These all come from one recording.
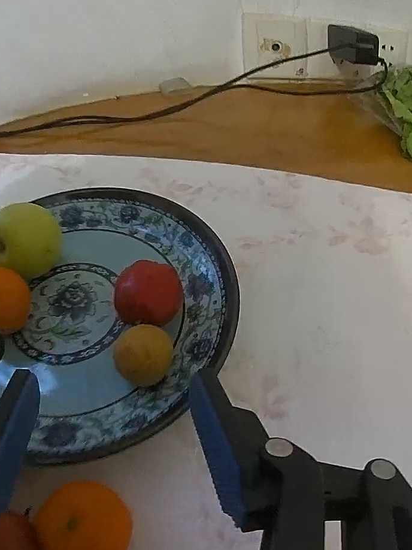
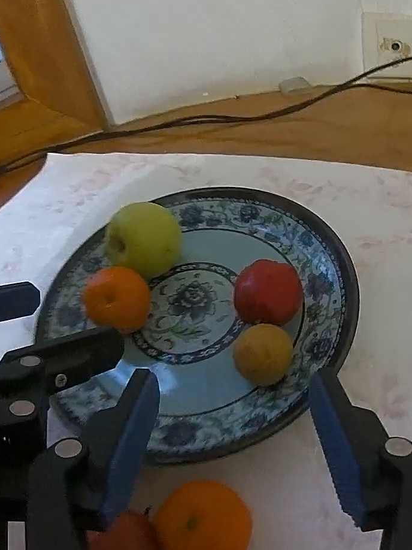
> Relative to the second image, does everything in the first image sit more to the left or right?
left
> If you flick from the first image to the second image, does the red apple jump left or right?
right
